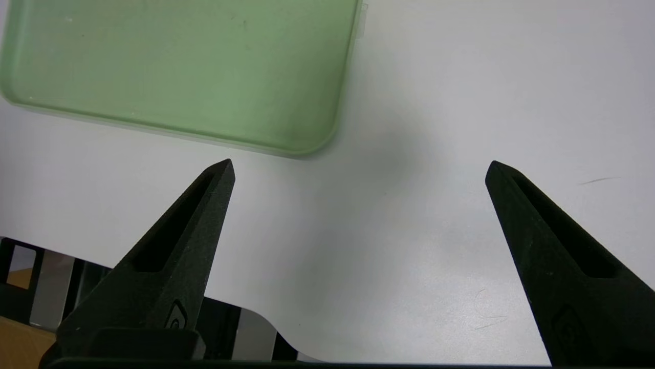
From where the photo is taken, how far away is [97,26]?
1.122 feet

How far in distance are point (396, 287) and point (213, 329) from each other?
181 mm

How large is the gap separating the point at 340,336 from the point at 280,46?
25.9 cm

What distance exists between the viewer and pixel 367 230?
0.278 meters

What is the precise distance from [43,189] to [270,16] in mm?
301

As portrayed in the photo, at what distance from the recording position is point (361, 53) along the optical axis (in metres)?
0.286

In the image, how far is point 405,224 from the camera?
0.891 ft

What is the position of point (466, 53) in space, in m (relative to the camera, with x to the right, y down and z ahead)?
(0.111, -0.108, 0.268)

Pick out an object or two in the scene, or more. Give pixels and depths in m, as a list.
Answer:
- tray [204,77]: 0.314 m

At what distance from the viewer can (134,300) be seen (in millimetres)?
65

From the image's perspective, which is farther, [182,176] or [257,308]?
[182,176]

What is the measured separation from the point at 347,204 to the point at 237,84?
0.492ft

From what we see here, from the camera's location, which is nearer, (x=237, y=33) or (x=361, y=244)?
(x=361, y=244)

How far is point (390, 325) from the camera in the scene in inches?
10.65

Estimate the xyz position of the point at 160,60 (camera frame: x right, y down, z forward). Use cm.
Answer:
(-16.7, -12.4, 32.4)

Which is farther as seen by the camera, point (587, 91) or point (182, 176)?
point (182, 176)

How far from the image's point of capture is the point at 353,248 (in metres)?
0.280

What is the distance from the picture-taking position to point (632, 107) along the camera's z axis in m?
0.241
